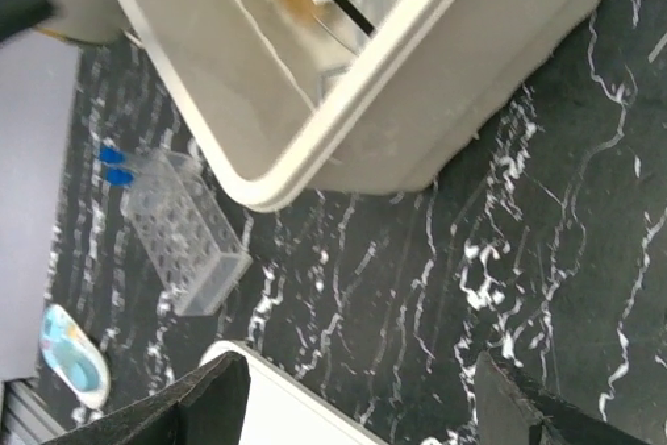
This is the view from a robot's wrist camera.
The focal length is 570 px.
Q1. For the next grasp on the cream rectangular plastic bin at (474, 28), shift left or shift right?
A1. right

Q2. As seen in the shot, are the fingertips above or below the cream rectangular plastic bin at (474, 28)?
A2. Below

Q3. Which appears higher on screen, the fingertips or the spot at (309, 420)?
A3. The fingertips

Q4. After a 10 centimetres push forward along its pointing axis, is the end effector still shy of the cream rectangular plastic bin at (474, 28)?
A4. Yes

